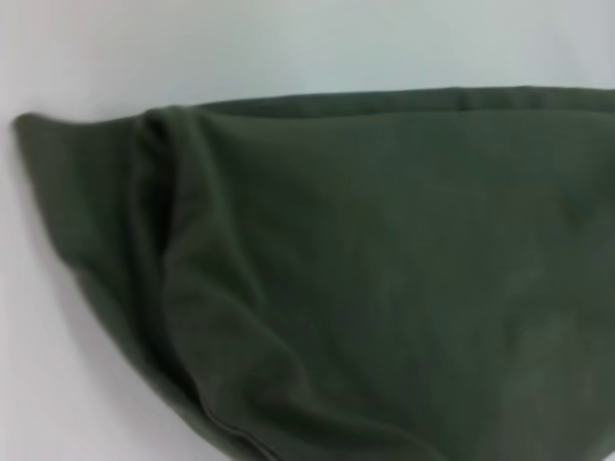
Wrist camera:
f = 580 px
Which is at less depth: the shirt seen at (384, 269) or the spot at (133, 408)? The spot at (133, 408).
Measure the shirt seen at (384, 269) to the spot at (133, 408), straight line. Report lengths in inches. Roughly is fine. About 6in.
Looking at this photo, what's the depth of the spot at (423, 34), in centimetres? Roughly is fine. About 39cm.
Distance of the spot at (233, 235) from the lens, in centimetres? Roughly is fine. About 26cm.
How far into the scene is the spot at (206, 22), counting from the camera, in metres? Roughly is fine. About 0.29m.
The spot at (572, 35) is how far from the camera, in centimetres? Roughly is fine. About 50cm.
